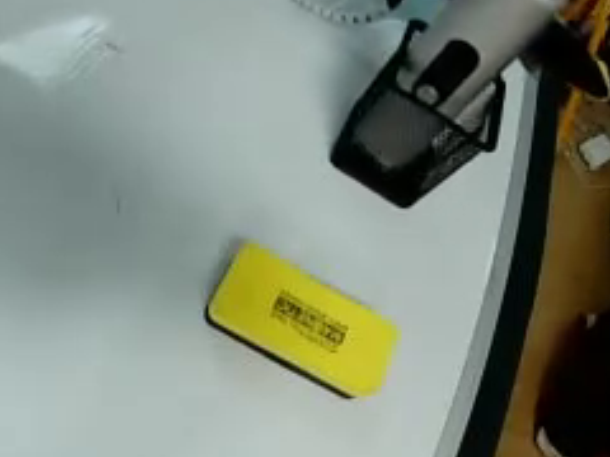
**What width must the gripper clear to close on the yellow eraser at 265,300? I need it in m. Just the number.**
0.051

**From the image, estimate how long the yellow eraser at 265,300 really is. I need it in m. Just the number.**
0.108

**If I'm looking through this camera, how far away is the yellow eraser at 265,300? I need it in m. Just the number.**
0.302

